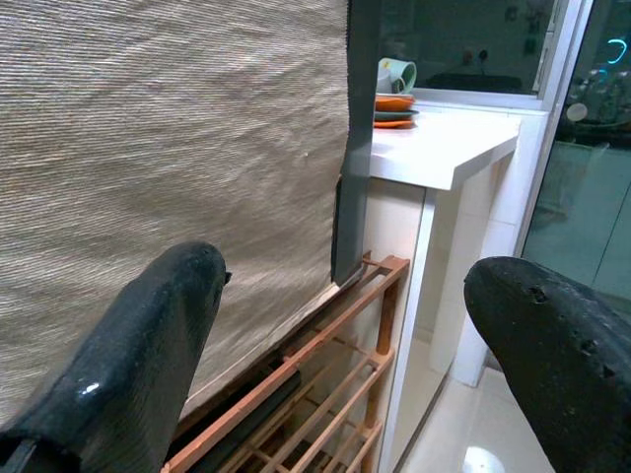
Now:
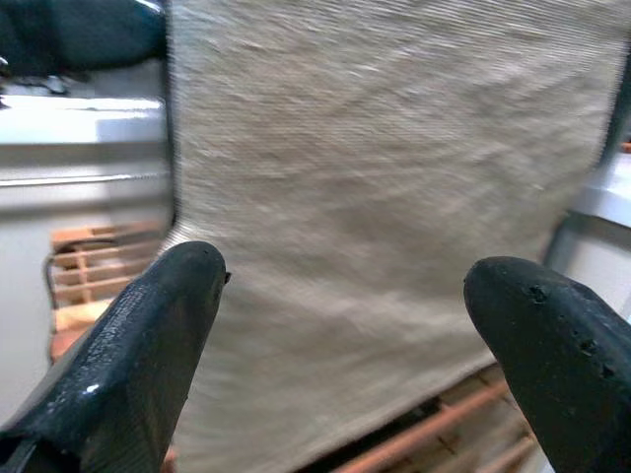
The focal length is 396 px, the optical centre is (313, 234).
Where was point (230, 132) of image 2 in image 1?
out of view
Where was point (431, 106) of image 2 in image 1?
[179, 92]
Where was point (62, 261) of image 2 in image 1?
out of view
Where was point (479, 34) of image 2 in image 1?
[206, 32]
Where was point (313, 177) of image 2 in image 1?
[75, 162]
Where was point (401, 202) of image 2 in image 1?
[176, 177]
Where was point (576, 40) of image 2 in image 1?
[297, 36]
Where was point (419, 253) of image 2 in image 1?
[210, 221]
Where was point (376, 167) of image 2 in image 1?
[139, 148]
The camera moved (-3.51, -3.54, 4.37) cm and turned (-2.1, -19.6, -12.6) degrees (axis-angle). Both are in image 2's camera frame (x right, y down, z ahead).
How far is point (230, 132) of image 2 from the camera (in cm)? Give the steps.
Same point in image 1: out of view, so can't triangulate
Depth by eye ~ 15.6 cm
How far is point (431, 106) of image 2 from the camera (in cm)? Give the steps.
Same point in image 1: (179, 92)
Lens distortion: small
Without the rotation = (179, 92) rotated by (2.1, 19.6, 12.6) degrees = (352, 71)
Parallax in x = 352 - 431 = -79 px
Pixels from centre = 352 - 313 = 39 px
Depth = (focal length * move right - pixels from centre * move ahead) / parallax = (396 * (-3.51) - 39 * 4.37) / (-79) = (-1389.96 - 170.43) / (-79) = -1560.39 / (-79) = 19.8 cm
